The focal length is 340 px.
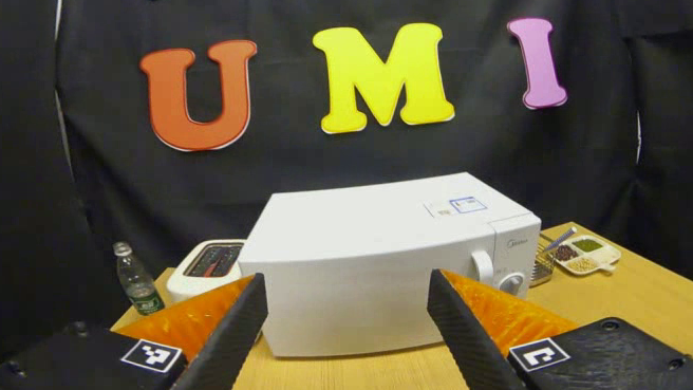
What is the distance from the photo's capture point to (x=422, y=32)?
0.74 meters

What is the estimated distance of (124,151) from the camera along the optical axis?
697mm

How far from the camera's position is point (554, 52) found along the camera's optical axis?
764mm

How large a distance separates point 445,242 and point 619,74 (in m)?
0.94

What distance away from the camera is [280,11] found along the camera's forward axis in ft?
2.26

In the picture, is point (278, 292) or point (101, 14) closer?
point (278, 292)

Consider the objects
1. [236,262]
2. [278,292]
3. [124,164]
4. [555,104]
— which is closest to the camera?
[278,292]

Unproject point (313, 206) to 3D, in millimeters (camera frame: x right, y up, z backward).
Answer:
(-53, -22, -544)

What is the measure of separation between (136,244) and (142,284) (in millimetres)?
390

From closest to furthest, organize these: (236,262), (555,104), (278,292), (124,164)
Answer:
(278,292), (236,262), (124,164), (555,104)

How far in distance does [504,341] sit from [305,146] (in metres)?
0.74

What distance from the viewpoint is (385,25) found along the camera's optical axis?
28.72 inches

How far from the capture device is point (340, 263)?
390mm

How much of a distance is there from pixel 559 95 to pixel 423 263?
0.78 m

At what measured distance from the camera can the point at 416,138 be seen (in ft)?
2.67

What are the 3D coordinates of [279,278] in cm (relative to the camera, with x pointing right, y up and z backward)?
(-8.0, -11.7, -39.4)

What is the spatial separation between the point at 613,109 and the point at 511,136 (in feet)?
1.31

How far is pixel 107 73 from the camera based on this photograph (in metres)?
0.63

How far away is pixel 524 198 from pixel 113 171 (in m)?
1.11

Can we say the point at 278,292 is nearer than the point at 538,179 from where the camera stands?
Yes

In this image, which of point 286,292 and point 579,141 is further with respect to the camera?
point 579,141

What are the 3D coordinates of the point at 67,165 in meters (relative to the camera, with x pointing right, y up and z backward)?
(-0.703, 0.035, -0.635)

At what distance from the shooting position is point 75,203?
66.7 cm
